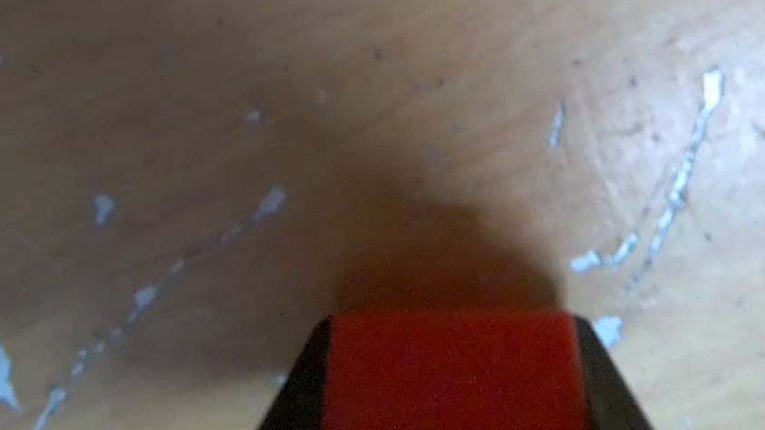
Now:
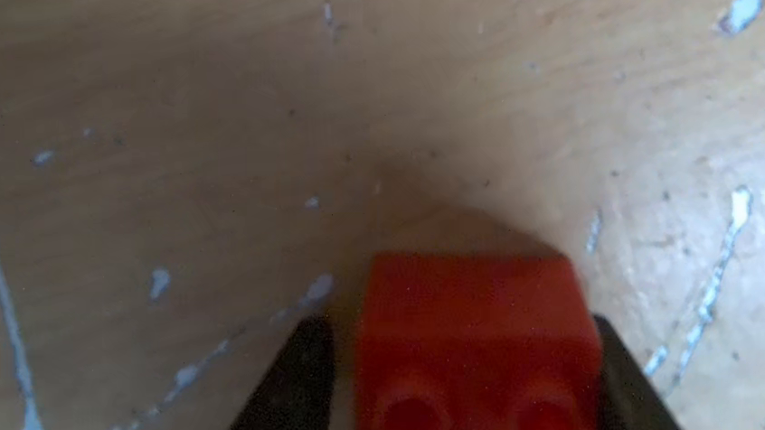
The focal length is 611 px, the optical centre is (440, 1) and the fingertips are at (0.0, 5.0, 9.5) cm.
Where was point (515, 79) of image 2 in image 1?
out of view
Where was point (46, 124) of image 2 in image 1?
out of view
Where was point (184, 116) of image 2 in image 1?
[102, 35]
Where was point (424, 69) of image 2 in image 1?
out of view
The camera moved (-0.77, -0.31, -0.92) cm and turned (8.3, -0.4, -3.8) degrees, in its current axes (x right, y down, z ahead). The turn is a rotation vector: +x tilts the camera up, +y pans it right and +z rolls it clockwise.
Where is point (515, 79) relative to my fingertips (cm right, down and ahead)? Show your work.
Match in image 1: out of view, so can't triangulate
Depth by eye ≈ 9.2 cm
Right of the camera = (x - centre x) * depth / focal length = (515 - 440) * 9.2 / 611 = 1.1 cm
Down from the camera = (y - centre y) * depth / focal length = (79 - 1) * 9.2 / 611 = 1.2 cm
Offset = (right, down, depth) - fingertips = (1.1, 1.2, 9.2) - (0.0, 5.0, 9.5) = (1.1, -3.8, -0.3) cm
Would closing now pinch that exact spot? no
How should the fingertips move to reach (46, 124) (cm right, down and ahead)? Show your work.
Match in image 1: out of view, so can't triangulate
Depth by eye ≈ 9.2 cm
Right of the camera ≈ -6.0 cm
Down from the camera ≈ 1.7 cm
Offset = (right, down, depth) - fingertips = (-6.0, 1.7, 9.2) - (0.0, 5.0, 9.5) = (-6.0, -3.3, -0.3) cm
Would closing now pinch that exact spot? no
